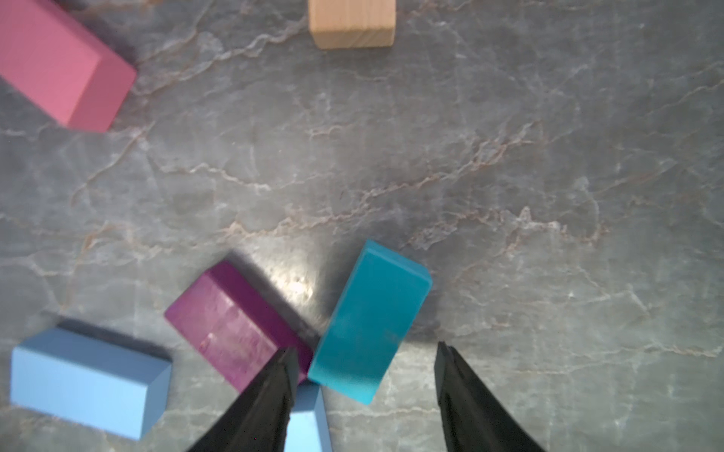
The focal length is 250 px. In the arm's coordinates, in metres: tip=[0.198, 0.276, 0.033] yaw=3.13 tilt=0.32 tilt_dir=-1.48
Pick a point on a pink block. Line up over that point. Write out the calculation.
Pink block: at (76, 85)
Where the gripper would land: (364, 352)
Offset right in the picture ≈ -0.102 m
Offset up in the picture ≈ 0.095 m
Picture right, in the arm's axes = (cos(yaw), sin(yaw)) = (cos(3.13), sin(3.13)) = (-1.000, 0.012)
Picture up, in the arm's axes = (-sin(yaw), cos(yaw)) = (-0.012, -1.000)
Move = offset right * picture right + offset up * picture up = -0.102 * (-1.000, 0.012) + 0.095 * (-0.012, -1.000) = (0.101, -0.096) m
New position = tip + move = (0.198, 0.276) + (0.101, -0.096) = (0.299, 0.180) m
Distance to move = sqrt(0.101^2 + (-0.096)^2) = 0.139 m
Lined up before the move (within 0.02 m)? 0.139 >= 0.02, so no
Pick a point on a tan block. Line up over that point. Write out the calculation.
Tan block: at (348, 24)
Where the gripper would land: (364, 352)
Offset right in the picture ≈ -0.006 m
Offset up in the picture ≈ 0.113 m
Picture right, in the arm's axes = (cos(yaw), sin(yaw)) = (cos(3.13), sin(3.13)) = (-1.000, 0.012)
Picture up, in the arm's axes = (-sin(yaw), cos(yaw)) = (-0.012, -1.000)
Move = offset right * picture right + offset up * picture up = -0.006 * (-1.000, 0.012) + 0.113 * (-0.012, -1.000) = (0.005, -0.113) m
New position = tip + move = (0.198, 0.276) + (0.005, -0.113) = (0.203, 0.163) m
Distance to move = sqrt(0.005^2 + (-0.113)^2) = 0.113 m
Lined up before the move (within 0.02 m)? 0.113 >= 0.02, so no
